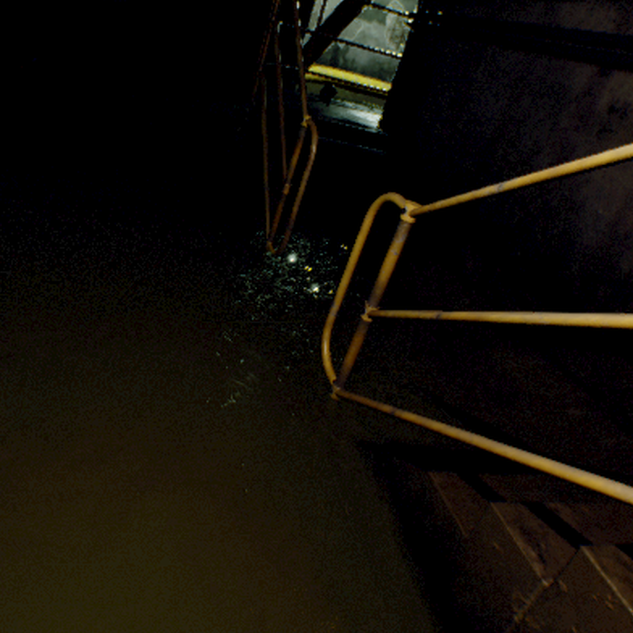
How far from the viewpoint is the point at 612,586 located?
1.37 m

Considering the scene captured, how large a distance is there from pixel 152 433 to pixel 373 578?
105 cm

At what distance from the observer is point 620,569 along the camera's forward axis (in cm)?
142

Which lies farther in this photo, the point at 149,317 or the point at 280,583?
the point at 149,317

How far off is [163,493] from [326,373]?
98 cm

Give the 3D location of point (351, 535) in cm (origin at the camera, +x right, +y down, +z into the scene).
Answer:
(12, 85, 227)

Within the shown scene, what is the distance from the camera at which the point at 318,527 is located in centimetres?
224

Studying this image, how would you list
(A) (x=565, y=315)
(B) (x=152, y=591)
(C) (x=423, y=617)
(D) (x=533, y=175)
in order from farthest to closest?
(C) (x=423, y=617), (B) (x=152, y=591), (D) (x=533, y=175), (A) (x=565, y=315)

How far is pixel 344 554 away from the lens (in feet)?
7.18

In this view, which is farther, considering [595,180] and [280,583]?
[595,180]

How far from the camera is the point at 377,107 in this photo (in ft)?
47.3

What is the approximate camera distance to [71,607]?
167cm

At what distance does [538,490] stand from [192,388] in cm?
154

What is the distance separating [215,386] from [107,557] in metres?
1.01

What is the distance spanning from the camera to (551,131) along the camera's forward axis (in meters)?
3.36

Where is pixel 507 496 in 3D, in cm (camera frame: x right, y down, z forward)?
(65, 61, 203)

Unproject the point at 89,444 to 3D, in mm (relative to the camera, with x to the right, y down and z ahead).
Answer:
(-955, 520, 2151)

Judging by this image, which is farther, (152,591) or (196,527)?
(196,527)

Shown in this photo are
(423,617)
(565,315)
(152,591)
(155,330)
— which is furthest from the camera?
(155,330)

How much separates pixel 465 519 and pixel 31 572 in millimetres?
1406

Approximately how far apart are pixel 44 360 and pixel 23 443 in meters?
0.51

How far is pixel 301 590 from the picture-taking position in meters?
2.00

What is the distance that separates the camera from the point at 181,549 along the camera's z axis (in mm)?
1948
